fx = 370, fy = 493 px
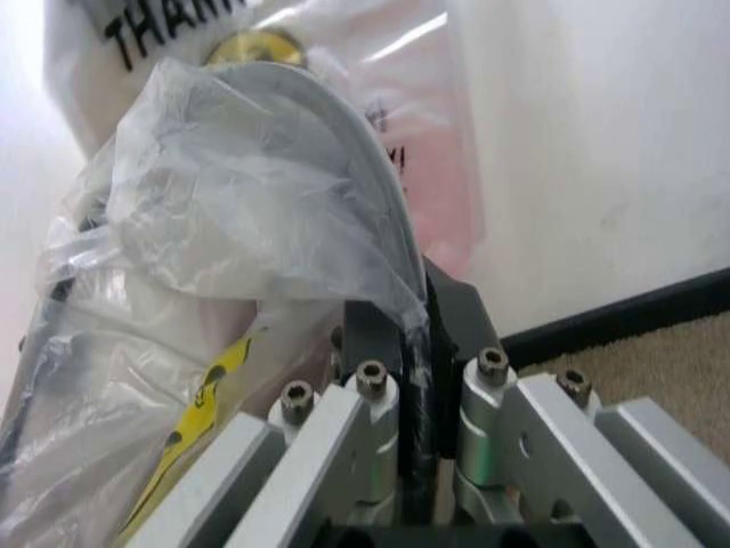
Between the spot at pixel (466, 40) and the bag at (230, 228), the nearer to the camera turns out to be the bag at (230, 228).
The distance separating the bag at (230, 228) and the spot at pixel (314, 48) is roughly 202 millimetres.
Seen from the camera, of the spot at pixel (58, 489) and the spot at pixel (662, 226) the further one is the spot at pixel (662, 226).
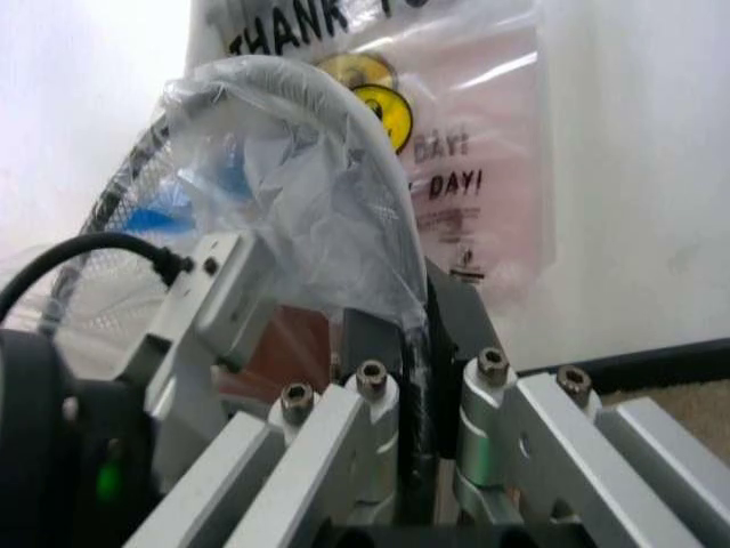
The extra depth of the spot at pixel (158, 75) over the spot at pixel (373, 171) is 275 millimetres.
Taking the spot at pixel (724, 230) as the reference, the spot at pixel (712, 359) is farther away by 68 millimetres.
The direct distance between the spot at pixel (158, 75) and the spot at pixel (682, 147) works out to 536 millimetres.
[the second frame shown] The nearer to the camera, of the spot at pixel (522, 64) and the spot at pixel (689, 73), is the spot at pixel (522, 64).
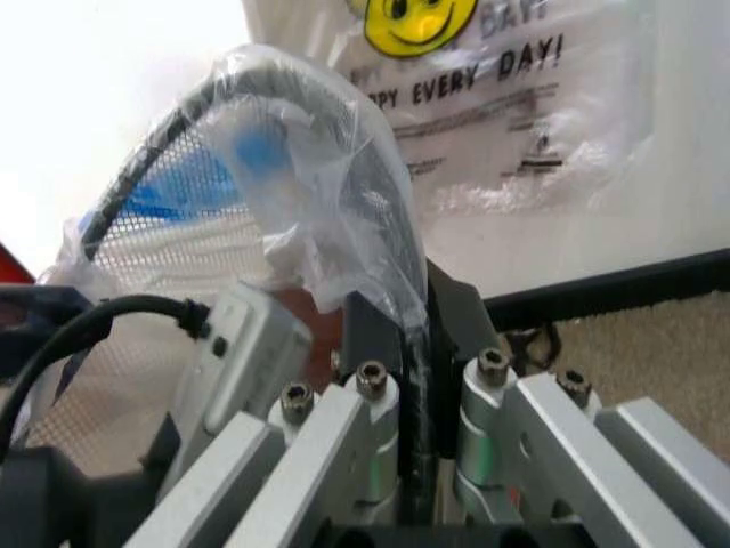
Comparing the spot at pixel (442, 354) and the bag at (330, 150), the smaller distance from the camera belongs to the spot at pixel (442, 354).
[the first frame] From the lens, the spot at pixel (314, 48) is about 290 millimetres away.
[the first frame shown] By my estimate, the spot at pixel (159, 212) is 143 millimetres from the camera.
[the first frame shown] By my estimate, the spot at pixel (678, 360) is 453 millimetres from the camera.
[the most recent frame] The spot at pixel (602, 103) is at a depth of 291 millimetres.
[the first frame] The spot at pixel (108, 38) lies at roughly 271 millimetres from the camera.
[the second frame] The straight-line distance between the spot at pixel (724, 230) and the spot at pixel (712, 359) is 144 millimetres.
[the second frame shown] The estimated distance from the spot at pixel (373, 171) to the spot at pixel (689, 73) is 388 millimetres.
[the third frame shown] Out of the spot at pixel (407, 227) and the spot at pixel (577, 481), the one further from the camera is the spot at pixel (407, 227).
